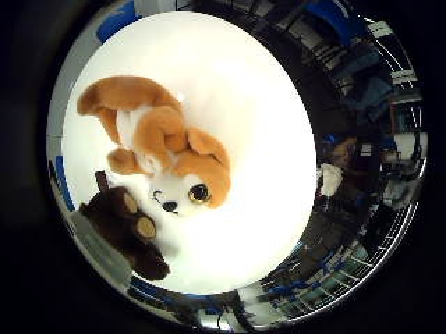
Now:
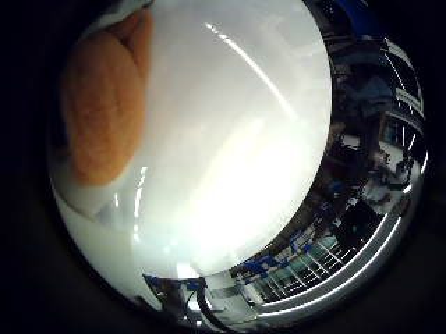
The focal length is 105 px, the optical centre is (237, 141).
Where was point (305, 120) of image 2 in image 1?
[296, 175]
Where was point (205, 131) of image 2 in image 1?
[257, 191]
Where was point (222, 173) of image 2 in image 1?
[262, 203]
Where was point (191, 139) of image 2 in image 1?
[253, 194]
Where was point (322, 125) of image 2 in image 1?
[309, 172]
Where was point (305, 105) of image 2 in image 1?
[295, 169]
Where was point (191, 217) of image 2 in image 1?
[249, 223]
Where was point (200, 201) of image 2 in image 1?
[254, 215]
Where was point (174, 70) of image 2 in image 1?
[246, 175]
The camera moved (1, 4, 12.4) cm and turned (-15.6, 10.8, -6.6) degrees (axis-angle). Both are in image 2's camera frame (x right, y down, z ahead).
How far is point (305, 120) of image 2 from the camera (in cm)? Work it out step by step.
Same point in image 1: (296, 175)
Lens distortion: too large to triangulate
Depth ≈ 8.0 cm
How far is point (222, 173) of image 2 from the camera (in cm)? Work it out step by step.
Same point in image 1: (262, 203)
Lens distortion: too large to triangulate
Depth ≈ 6.3 cm
